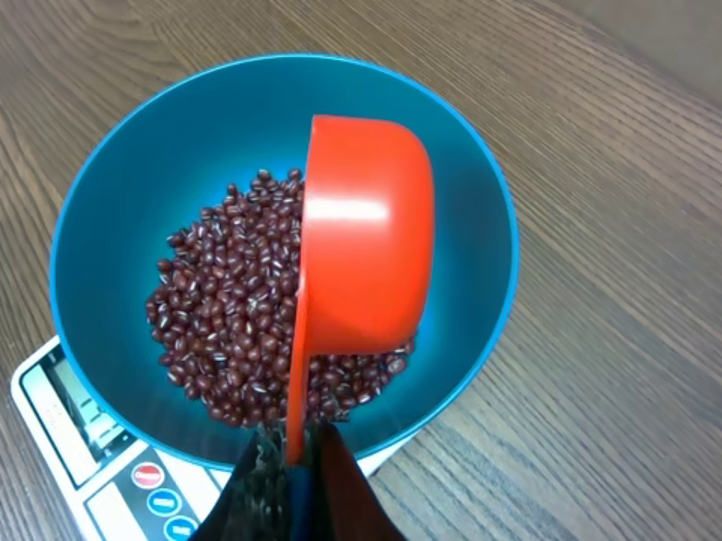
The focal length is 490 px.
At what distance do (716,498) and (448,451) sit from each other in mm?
119

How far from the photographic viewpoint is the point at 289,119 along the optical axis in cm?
23.0

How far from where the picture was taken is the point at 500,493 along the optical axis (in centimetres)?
23.5

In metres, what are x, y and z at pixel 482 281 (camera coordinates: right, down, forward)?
(0.043, 0.004, 0.183)

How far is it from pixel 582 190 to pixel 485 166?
150mm

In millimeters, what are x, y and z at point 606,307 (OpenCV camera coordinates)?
(131, 20, 275)

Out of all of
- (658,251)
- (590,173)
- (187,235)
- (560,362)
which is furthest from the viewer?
(590,173)

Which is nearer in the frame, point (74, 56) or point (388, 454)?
point (388, 454)

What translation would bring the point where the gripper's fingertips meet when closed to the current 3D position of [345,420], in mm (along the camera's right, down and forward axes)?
(3, 26, 104)

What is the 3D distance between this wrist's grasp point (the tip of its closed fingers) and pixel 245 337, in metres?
0.11

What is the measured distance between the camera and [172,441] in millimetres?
147

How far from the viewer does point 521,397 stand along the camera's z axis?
25.3 cm

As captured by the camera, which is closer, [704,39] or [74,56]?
[704,39]

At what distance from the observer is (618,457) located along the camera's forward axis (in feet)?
0.80

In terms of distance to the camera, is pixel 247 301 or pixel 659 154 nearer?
pixel 247 301

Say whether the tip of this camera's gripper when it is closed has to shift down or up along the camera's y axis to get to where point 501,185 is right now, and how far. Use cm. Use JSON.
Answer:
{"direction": "up", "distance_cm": 6.4}

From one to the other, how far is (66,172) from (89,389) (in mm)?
217

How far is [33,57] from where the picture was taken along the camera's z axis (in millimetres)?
347

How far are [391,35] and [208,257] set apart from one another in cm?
23.6

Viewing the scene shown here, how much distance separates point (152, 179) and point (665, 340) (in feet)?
0.88

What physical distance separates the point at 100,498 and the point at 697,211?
355 mm

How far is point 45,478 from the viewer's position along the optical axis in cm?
22.8

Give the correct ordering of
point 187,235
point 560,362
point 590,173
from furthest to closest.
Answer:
point 590,173, point 560,362, point 187,235

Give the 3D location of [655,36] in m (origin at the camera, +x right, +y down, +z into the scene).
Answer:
(0.194, -0.155, 0.343)

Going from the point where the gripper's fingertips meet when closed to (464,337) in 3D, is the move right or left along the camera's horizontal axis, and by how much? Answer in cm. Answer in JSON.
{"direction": "right", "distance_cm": 4.7}

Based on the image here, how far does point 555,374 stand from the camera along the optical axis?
10.19 inches

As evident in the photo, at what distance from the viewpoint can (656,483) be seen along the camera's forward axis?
0.24 meters
